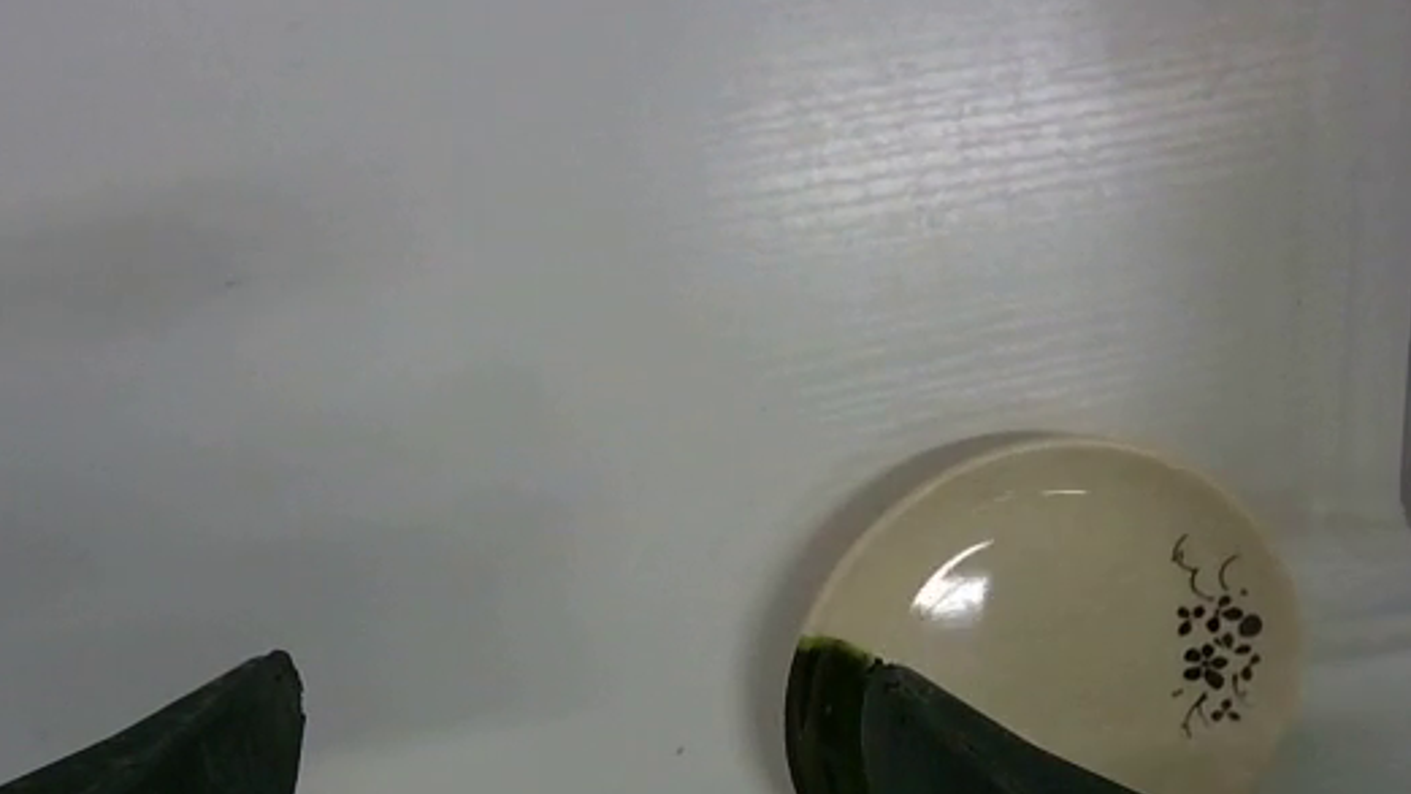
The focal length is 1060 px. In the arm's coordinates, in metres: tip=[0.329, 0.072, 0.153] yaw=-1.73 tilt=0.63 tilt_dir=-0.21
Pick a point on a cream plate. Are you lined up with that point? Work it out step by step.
Cream plate: pixel (1073, 583)
Where the gripper would land if lowered vertically: (590, 494)
Gap right in the image ≈ 0.138 m
Gap up in the image ≈ -0.028 m
Image right, in the arm's axes = (cos(yaw), sin(yaw)) = (cos(-1.73), sin(-1.73)) = (-0.159, -0.987)
Image up, in the arm's axes = (-sin(yaw), cos(yaw)) = (0.987, -0.159)
Move = gap right × image right + gap up × image up = 0.138 × (-0.159, -0.987) + (-0.028) × (0.987, -0.159) = (-0.050, -0.132) m
Target = tip + move = (0.329, 0.072) + (-0.050, -0.132) = (0.279, -0.060) m
Distance to move = √((-0.050)² + (-0.132)²) = 0.141 m
Lined up (within 0.02 m)? 0.141 ≥ 0.02, so no
